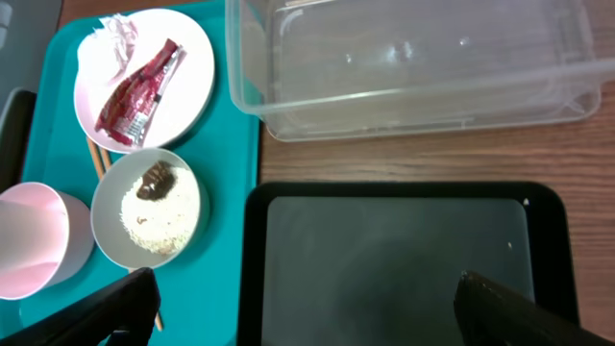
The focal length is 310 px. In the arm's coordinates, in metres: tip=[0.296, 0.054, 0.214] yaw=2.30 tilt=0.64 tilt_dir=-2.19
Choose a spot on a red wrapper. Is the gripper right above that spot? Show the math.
Red wrapper: pixel (129, 109)
Going straight down, the gripper lands at: (342, 250)
Error right in the image ≈ -0.245 m
Error up in the image ≈ 0.158 m
Image right, in the arm's axes = (cos(yaw), sin(yaw)) = (cos(2.30), sin(2.30)) = (-0.666, 0.746)
Image up, in the arm's axes = (-sin(yaw), cos(yaw)) = (-0.746, -0.666)
Move = error right × image right + error up × image up = -0.245 × (-0.666, 0.746) + 0.158 × (-0.746, -0.666) = (0.045, -0.288) m
New position = tip + move = (0.296, 0.054) + (0.045, -0.288) = (0.341, -0.234) m
Length of the move = √(0.045² + (-0.288)²) = 0.291 m
Lined up (within 0.02 m)? 0.291 ≥ 0.02, so no
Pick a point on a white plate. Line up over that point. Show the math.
White plate: pixel (160, 24)
Going straight down, the gripper lands at: (342, 250)
Error right in the image ≈ -0.218 m
Error up in the image ≈ 0.268 m
Image right, in the arm's axes = (cos(yaw), sin(yaw)) = (cos(2.30), sin(2.30)) = (-0.666, 0.746)
Image up, in the arm's axes = (-sin(yaw), cos(yaw)) = (-0.746, -0.666)
Move = error right × image right + error up × image up = -0.218 × (-0.666, 0.746) + 0.268 × (-0.746, -0.666) = (-0.055, -0.341) m
New position = tip + move = (0.296, 0.054) + (-0.055, -0.341) = (0.241, -0.287) m
Length of the move = √((-0.055)² + (-0.341)²) = 0.345 m
Lined up already (within 0.02 m)? 0.345 ≥ 0.02, so no
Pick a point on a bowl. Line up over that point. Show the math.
Bowl: pixel (122, 251)
Going straight down, the gripper lands at: (342, 250)
Error right in the image ≈ -0.226 m
Error up in the image ≈ -0.003 m
Image right, in the arm's axes = (cos(yaw), sin(yaw)) = (cos(2.30), sin(2.30)) = (-0.666, 0.746)
Image up, in the arm's axes = (-sin(yaw), cos(yaw)) = (-0.746, -0.666)
Move = error right × image right + error up × image up = -0.226 × (-0.666, 0.746) + (-0.003) × (-0.746, -0.666) = (0.153, -0.167) m
New position = tip + move = (0.296, 0.054) + (0.153, -0.167) = (0.449, -0.113) m
Length of the move = √(0.153² + (-0.167)²) = 0.226 m
Lined up already (within 0.02 m)? 0.226 ≥ 0.02, so no
